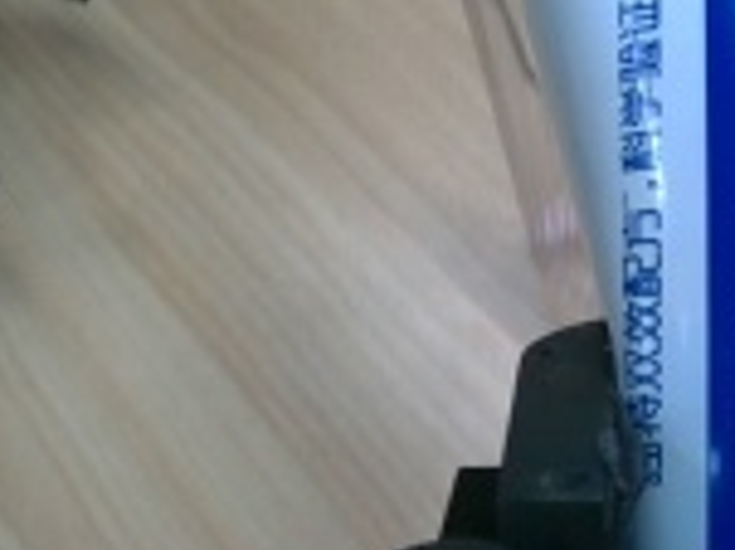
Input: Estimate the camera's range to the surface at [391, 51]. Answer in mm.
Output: Around 357 mm.
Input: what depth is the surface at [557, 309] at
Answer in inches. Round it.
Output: It's about 11 in away.
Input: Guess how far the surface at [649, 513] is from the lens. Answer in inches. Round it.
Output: The depth is 3 in.
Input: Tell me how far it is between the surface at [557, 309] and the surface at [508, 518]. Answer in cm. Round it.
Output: My estimate is 22 cm.
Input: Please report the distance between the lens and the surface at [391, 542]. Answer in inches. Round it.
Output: About 11 in.
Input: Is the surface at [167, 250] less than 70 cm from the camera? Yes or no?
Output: Yes.
